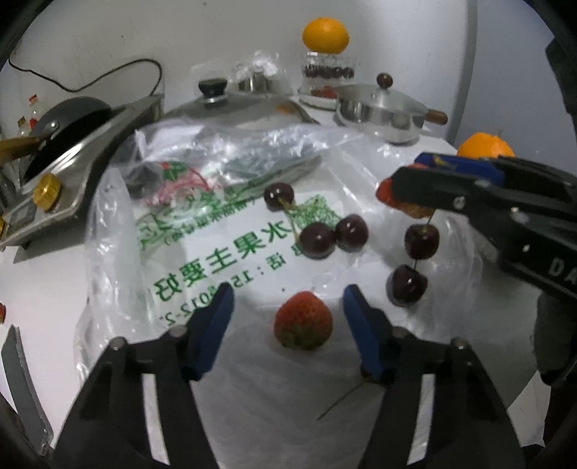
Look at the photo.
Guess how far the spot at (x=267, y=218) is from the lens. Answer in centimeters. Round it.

Approx. 20 cm

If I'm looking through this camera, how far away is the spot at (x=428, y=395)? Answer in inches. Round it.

Approx. 4 in

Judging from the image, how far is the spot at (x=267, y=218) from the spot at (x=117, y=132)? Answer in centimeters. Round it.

Approx. 24 cm

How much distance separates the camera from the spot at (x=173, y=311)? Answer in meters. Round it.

Approx. 0.14 m

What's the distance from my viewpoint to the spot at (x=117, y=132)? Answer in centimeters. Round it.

Approx. 21 cm

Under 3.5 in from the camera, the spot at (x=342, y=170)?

No

